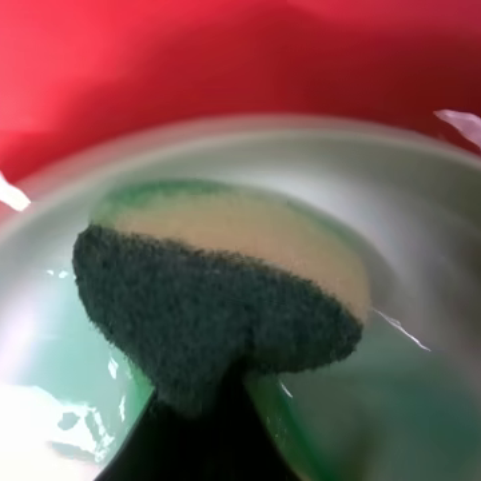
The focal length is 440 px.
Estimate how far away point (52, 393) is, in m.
0.10
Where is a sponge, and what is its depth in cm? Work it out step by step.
Position in the image: (221, 271)
Endpoints: (181, 180), (258, 372)
Apparent size = sqrt((258 - 181)**2 + (372 - 180)**2) = 207 px
Actual size ~ 4.4 cm
Depth = focal length * actual size / apparent size = 440 * 4.4 / 207 = 9.4 cm
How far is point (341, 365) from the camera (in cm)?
10.3
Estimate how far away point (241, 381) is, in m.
0.09
